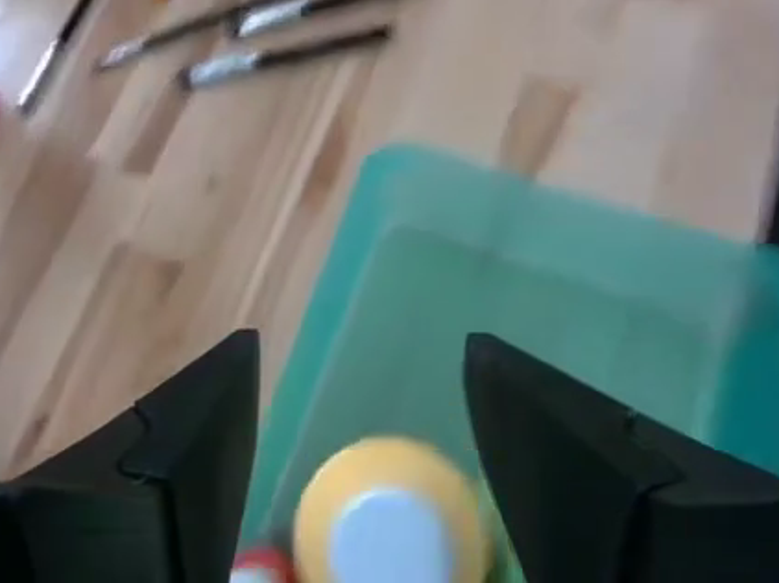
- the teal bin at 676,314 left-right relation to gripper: right
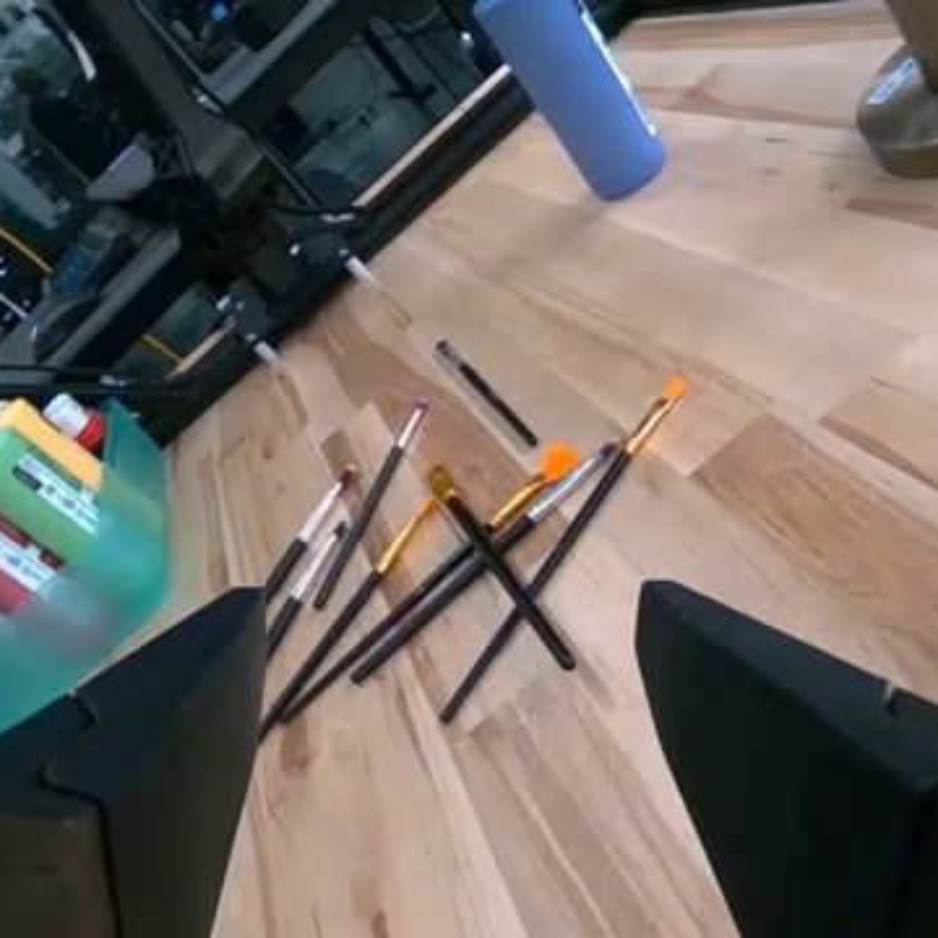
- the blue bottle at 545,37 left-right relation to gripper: right
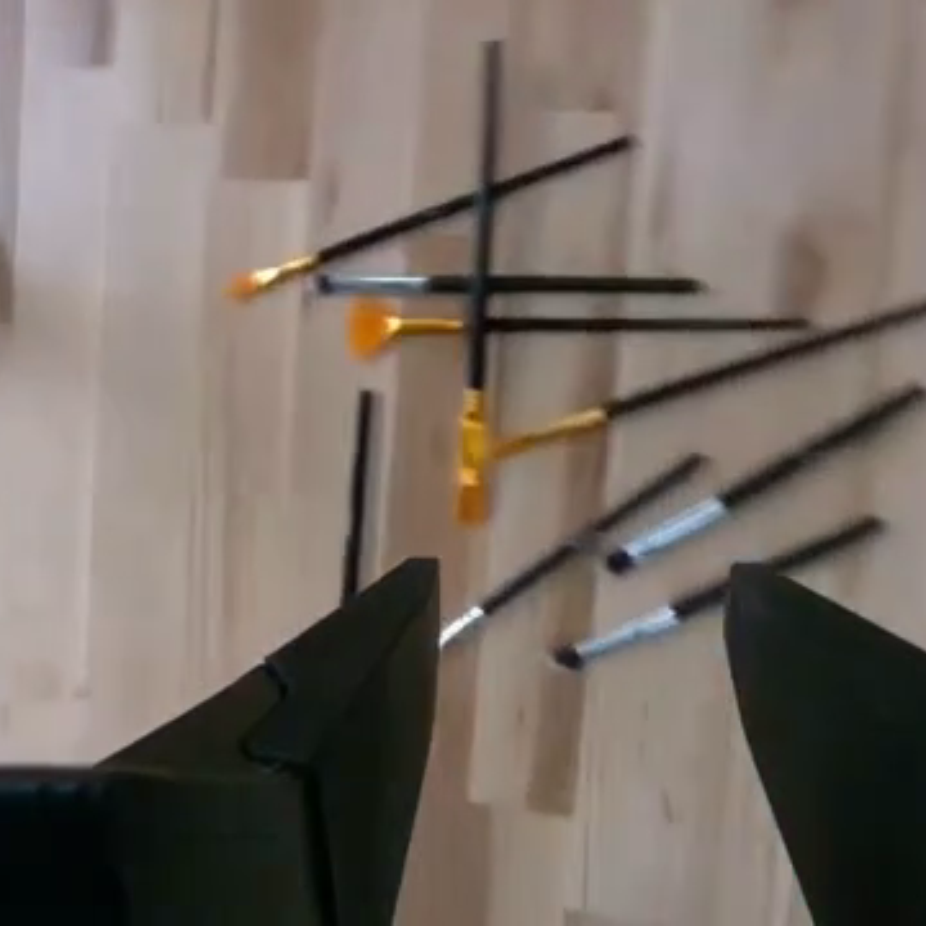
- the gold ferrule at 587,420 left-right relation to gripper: right
